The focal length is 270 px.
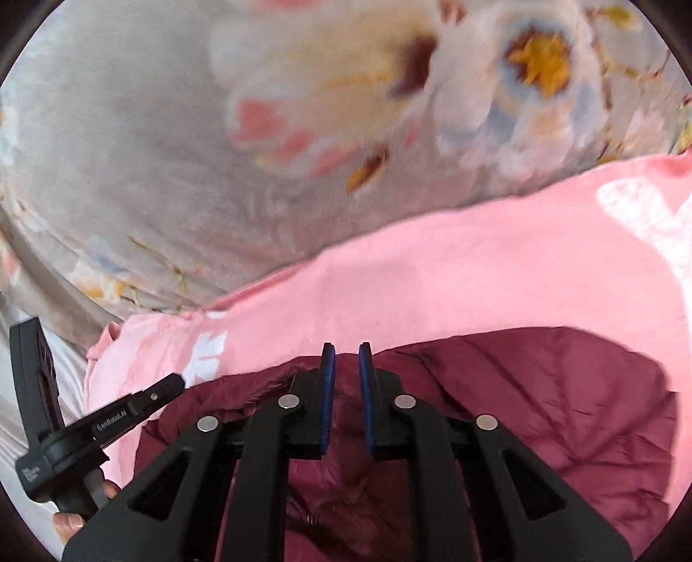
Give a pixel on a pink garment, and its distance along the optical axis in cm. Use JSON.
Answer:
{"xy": [454, 268], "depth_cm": 21.1}

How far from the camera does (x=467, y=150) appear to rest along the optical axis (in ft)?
0.638

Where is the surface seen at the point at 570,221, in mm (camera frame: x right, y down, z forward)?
(214, -57, 182)

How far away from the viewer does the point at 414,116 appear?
16.6 centimetres

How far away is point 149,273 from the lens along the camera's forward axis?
1.074 feet

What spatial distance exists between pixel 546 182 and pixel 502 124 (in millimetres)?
100

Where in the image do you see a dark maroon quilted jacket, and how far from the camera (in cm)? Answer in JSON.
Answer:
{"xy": [541, 389], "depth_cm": 10.7}

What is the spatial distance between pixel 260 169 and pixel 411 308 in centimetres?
16.6

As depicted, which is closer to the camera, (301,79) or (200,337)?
(301,79)

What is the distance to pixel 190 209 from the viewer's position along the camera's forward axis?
8.79 inches

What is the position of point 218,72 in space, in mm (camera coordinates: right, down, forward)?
(-84, -138, 120)

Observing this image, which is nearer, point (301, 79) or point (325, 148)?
point (301, 79)

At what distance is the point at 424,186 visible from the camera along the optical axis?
0.230 metres

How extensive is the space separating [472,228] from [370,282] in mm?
113

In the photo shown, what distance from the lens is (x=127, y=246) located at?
26.7cm

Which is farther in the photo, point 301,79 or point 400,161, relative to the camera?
point 400,161

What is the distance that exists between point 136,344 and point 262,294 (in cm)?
29.4

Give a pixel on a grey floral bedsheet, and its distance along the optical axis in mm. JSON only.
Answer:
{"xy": [152, 151], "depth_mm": 161}

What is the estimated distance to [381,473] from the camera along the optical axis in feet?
0.432

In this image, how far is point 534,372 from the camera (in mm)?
114
